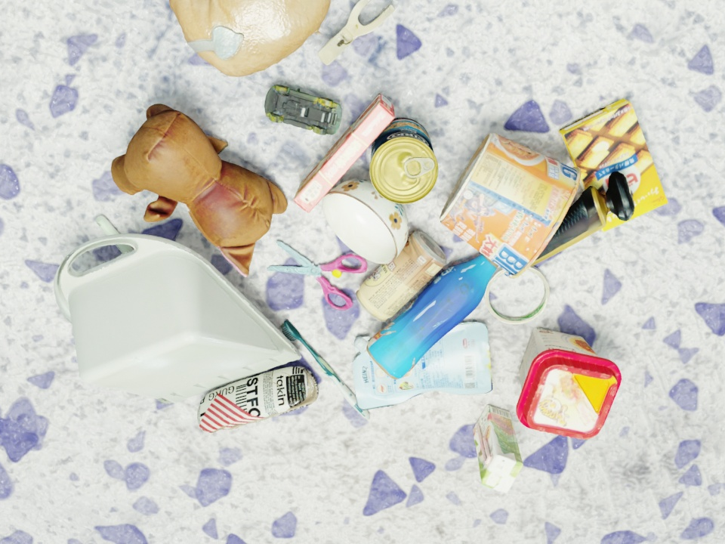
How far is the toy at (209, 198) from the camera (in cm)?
81.3
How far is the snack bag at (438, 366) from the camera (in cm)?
94.8
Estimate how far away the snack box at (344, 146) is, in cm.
81.6
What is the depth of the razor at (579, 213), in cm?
84.7
